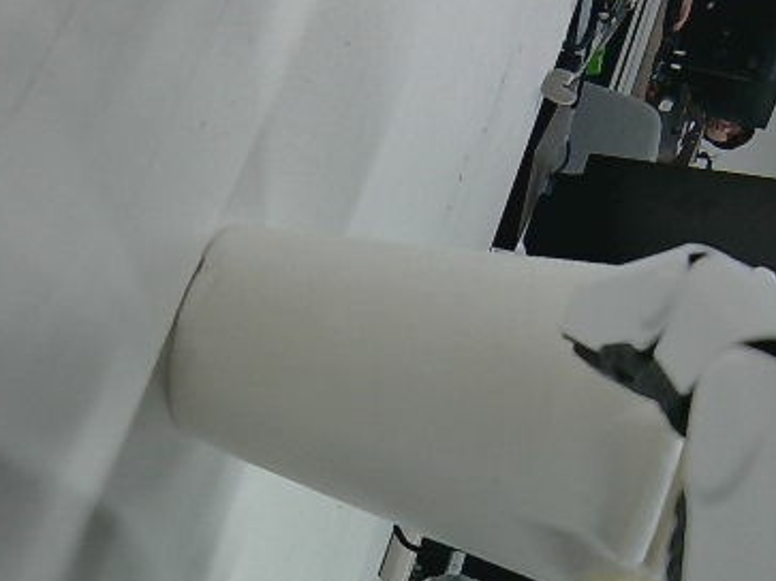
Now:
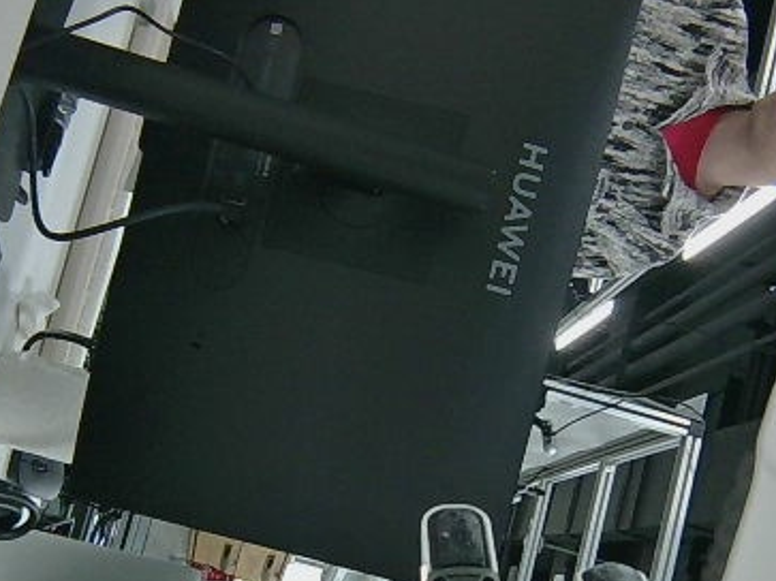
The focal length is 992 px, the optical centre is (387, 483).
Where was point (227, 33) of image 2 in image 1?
hidden
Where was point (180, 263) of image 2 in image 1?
hidden
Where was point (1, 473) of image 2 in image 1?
out of view
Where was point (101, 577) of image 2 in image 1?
out of view
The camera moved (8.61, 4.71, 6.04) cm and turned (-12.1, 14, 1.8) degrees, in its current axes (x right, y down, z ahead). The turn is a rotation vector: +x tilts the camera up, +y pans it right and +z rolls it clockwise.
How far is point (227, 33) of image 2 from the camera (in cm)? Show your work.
In image 1: hidden, so can't triangulate
Depth by eye ≈ 67.3 cm
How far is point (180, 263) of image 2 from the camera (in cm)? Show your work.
In image 1: hidden, so can't triangulate
Depth by eye ≈ 66.9 cm
